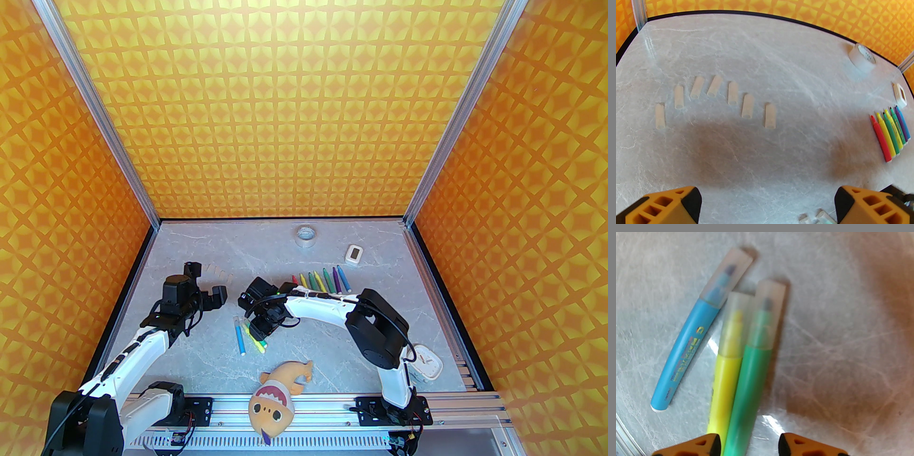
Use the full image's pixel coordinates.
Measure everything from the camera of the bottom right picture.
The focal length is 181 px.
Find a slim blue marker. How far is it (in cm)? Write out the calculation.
Location: (684, 357)
Endpoints: (684, 323), (705, 334)
Apparent size = sqrt((705 - 684)^2 + (334 - 323)^2) = 24 px
True size ≈ 1.5 cm
Distance from the camera = focal length * true size / apparent size = 181 * 1.5 / 24 = 11.3 cm
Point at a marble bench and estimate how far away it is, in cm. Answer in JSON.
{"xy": [839, 328], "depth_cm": 9.2}
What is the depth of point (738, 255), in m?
0.10
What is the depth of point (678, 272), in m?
0.12
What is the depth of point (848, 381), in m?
0.09
